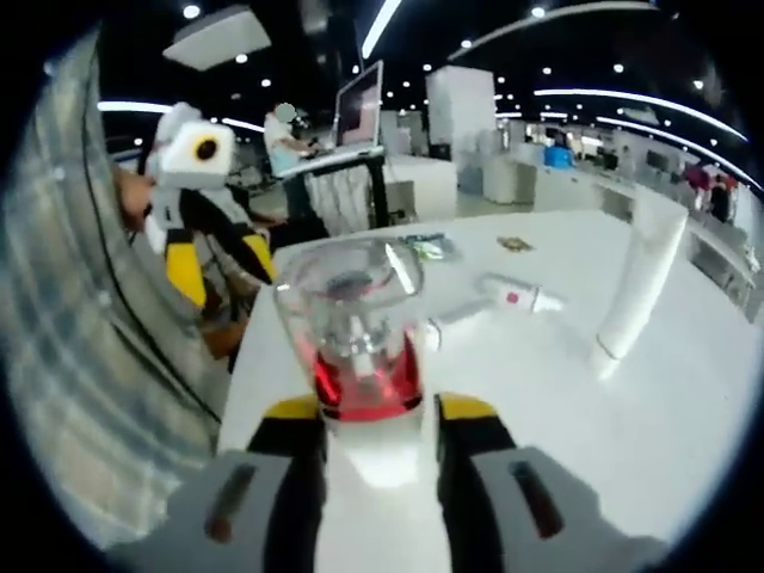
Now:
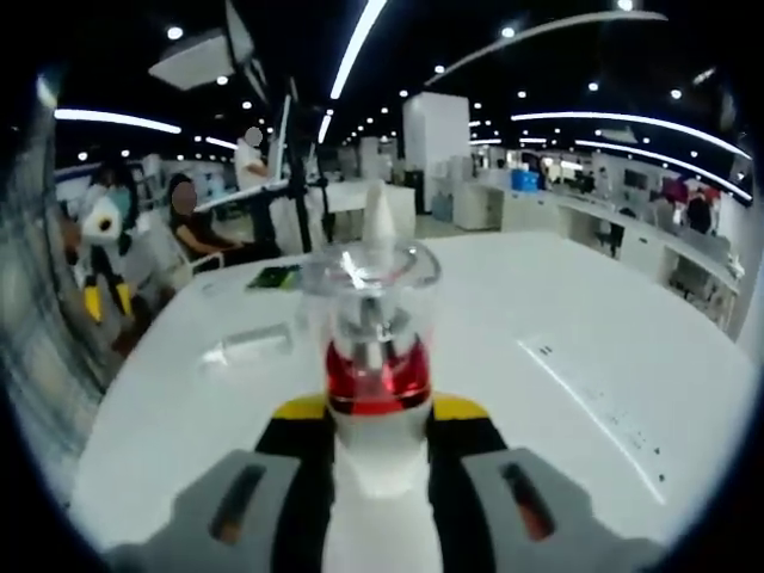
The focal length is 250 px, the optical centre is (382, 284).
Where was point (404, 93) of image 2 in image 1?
[427, 67]
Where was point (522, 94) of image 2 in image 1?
[546, 71]
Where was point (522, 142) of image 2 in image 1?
[542, 116]
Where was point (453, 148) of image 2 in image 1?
[479, 121]
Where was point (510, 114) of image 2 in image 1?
[533, 88]
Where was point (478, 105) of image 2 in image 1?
[501, 79]
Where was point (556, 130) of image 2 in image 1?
[578, 106]
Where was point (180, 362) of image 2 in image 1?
hidden
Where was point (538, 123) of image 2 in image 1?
[561, 99]
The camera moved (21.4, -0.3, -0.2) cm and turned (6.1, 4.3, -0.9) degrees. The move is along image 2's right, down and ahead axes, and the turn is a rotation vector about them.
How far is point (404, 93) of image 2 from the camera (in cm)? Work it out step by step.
Match in image 1: (427, 67)
Lens distortion: too large to triangulate
Depth ~ 381.0 cm
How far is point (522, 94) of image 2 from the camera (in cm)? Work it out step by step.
Match in image 1: (546, 71)
Lens distortion: too large to triangulate
Depth ~ 304.6 cm
